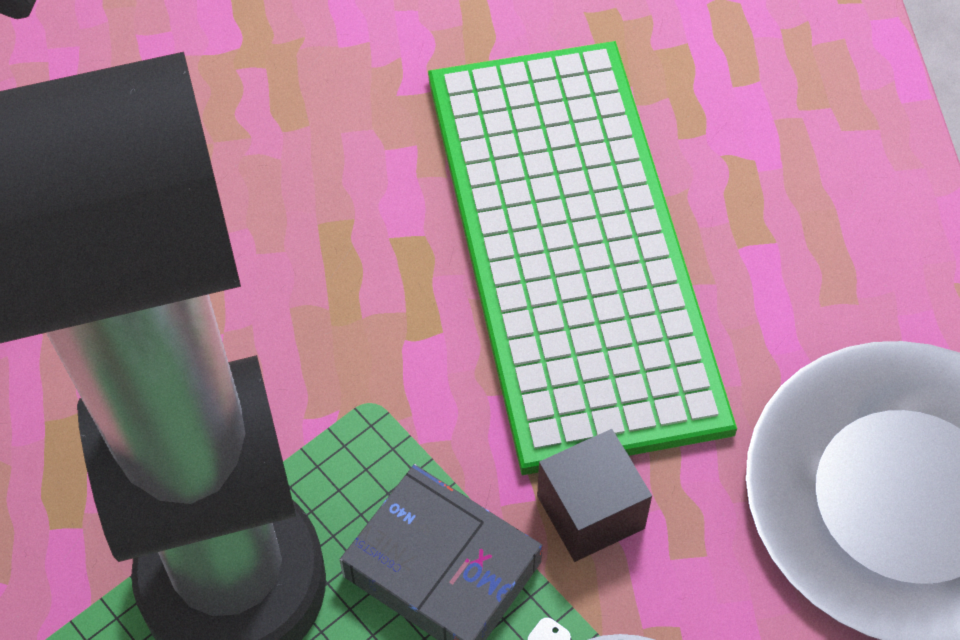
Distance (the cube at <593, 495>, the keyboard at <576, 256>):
7.0 inches
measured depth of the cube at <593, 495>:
35.9 inches
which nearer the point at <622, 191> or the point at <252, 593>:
the point at <252, 593>
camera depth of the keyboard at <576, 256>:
40.4 inches
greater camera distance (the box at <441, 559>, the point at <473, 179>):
the point at <473, 179>
